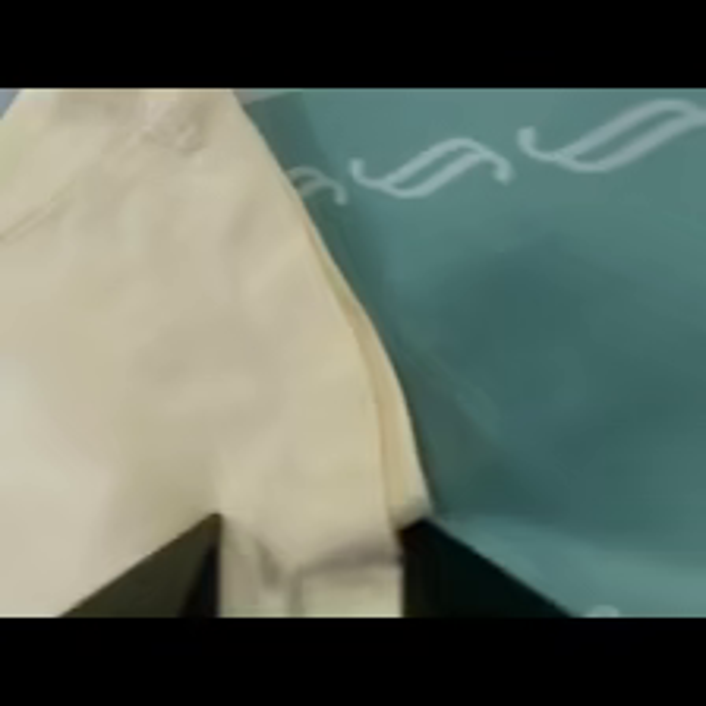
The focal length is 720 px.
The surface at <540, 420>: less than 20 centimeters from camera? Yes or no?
Yes.
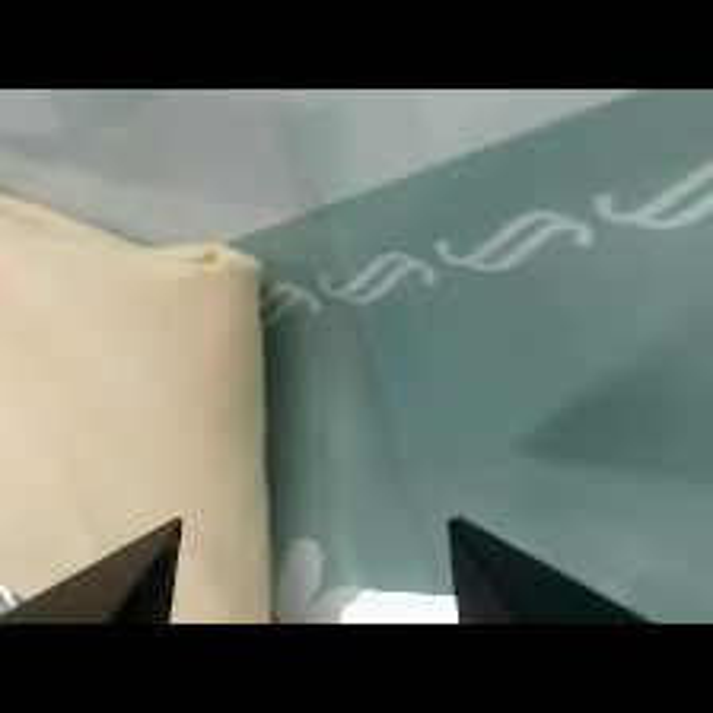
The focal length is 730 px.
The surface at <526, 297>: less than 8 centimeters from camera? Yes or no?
No.
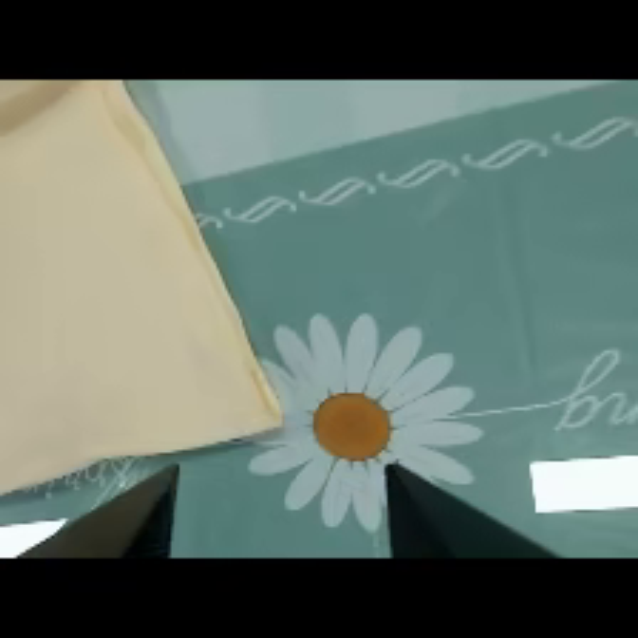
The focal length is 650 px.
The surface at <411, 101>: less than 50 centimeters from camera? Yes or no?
Yes.
